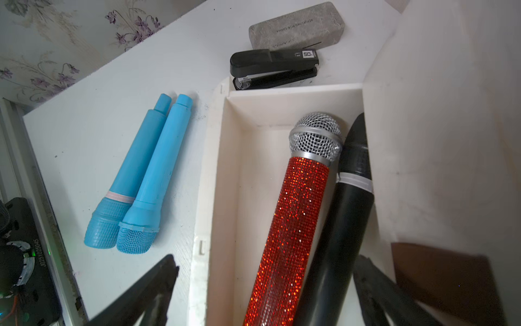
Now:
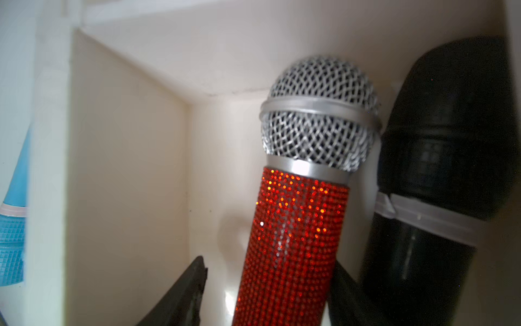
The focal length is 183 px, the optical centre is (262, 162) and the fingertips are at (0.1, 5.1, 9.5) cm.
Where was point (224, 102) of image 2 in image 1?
[264, 130]
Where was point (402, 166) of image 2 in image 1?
[348, 160]
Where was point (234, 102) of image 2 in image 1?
[269, 130]
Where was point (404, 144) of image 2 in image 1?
[350, 150]
